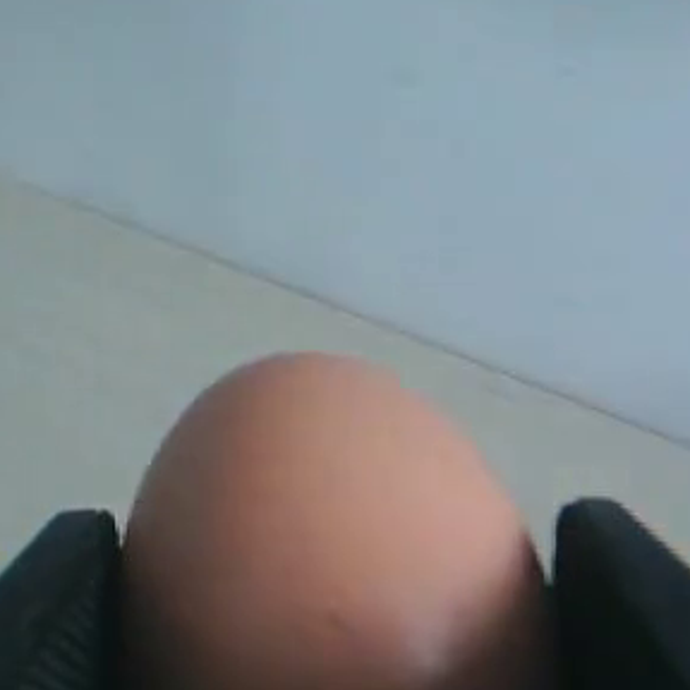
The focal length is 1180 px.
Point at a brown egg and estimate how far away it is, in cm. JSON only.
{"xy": [341, 669], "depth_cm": 9.6}
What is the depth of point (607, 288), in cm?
45.3
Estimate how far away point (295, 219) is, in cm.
52.7
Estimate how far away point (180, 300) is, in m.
0.536
